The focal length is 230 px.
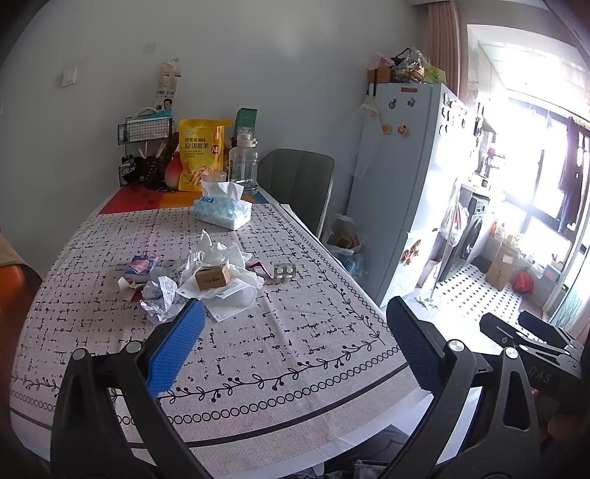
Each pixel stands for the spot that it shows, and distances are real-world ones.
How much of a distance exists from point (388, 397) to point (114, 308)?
42.5 cm

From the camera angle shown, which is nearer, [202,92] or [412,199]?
[202,92]

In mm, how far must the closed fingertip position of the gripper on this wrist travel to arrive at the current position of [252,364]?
184

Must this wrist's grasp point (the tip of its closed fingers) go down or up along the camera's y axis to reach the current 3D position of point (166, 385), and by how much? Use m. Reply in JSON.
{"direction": "down", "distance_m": 0.023}

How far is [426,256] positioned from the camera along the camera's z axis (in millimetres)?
1433

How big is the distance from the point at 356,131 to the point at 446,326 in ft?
4.968

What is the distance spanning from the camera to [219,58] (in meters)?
0.832

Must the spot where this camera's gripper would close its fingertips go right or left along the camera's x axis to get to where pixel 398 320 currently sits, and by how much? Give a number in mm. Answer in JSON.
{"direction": "right", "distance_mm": 49}

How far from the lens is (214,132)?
0.770m

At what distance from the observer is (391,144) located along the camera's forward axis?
3.812 ft

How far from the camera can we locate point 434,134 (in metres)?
0.917

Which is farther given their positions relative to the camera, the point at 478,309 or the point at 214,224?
the point at 478,309

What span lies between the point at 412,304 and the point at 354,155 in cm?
116.8

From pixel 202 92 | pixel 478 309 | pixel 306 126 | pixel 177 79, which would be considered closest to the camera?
pixel 177 79

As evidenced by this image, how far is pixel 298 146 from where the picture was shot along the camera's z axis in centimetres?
125.1

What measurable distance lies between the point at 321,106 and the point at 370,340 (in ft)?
4.177

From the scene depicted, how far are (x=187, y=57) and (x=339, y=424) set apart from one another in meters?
1.357

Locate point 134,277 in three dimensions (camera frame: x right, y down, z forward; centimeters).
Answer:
(-28.2, 7.3, 32.5)

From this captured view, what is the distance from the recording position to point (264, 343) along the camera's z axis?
0.935 feet

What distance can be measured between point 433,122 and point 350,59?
670 millimetres

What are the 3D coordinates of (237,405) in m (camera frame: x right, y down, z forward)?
(-0.063, 0.189, 0.196)

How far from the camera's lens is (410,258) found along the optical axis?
1.303 metres

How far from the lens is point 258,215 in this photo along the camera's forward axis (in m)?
0.682

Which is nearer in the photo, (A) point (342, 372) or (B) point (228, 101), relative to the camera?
(A) point (342, 372)

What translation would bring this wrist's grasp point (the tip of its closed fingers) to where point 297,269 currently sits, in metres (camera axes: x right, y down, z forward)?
(0.006, 0.032, 0.329)

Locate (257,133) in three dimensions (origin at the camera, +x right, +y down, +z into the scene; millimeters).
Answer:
(-198, -552, 1122)

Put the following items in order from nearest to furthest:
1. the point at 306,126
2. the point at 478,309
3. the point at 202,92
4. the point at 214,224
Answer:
the point at 214,224, the point at 202,92, the point at 306,126, the point at 478,309
